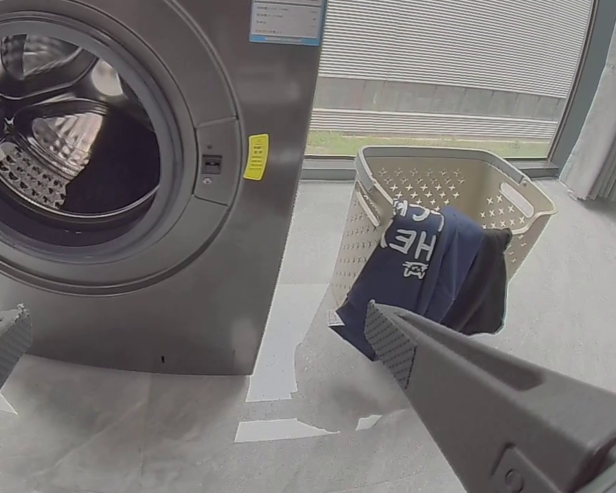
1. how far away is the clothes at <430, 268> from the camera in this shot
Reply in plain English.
Estimated at 0.568 meters.
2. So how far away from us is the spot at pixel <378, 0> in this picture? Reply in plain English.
About 0.986 meters.
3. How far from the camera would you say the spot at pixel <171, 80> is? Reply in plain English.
0.296 meters, roughly.
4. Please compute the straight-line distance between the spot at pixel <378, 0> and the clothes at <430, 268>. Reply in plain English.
About 0.894 meters, straight-line.
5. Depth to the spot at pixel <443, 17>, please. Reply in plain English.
It's about 1.084 meters away.
